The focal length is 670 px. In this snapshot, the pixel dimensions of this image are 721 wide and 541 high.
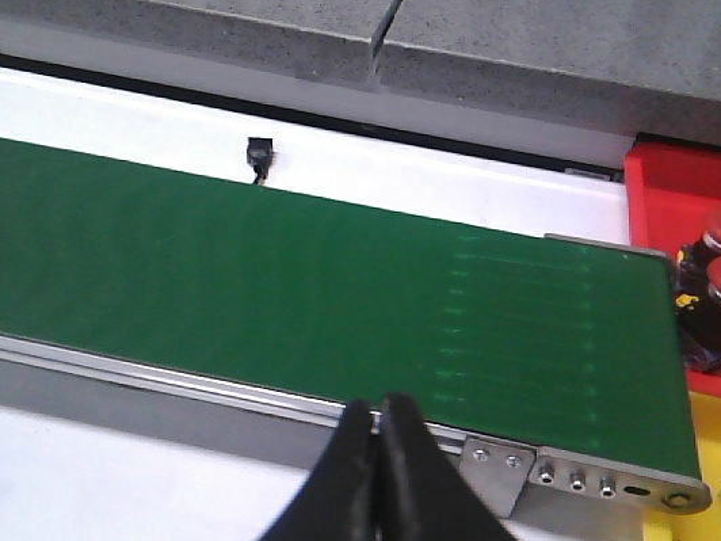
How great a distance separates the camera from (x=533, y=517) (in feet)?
1.192

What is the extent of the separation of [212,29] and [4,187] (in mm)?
220

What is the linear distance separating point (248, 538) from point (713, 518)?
0.251 m

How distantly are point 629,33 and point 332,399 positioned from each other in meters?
0.431

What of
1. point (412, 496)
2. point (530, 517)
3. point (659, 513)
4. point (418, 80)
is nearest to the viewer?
point (412, 496)

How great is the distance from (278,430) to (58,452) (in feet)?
0.422

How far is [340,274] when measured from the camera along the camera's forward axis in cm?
38.5

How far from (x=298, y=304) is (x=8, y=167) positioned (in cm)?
22.1

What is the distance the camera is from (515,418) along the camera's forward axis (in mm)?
325

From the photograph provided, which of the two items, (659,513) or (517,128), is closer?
(659,513)

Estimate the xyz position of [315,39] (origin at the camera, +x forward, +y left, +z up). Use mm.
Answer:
(538, 36, 185)

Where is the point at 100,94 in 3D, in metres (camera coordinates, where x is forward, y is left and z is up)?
(0.623, 0.239, 0.162)

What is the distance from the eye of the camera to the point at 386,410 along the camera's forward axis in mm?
108

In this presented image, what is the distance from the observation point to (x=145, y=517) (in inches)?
14.01

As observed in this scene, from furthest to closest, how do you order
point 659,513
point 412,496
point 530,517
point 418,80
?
point 418,80 > point 530,517 > point 659,513 > point 412,496

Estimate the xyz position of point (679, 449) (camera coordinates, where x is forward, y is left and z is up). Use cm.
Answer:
(31.7, -15.2, -8.5)

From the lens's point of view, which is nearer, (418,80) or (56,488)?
(56,488)

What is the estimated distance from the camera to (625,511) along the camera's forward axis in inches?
14.39

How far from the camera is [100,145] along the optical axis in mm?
571

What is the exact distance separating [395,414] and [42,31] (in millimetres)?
632

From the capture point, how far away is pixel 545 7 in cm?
59.2

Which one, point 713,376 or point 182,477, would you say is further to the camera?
point 713,376

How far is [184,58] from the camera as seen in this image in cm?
59.5
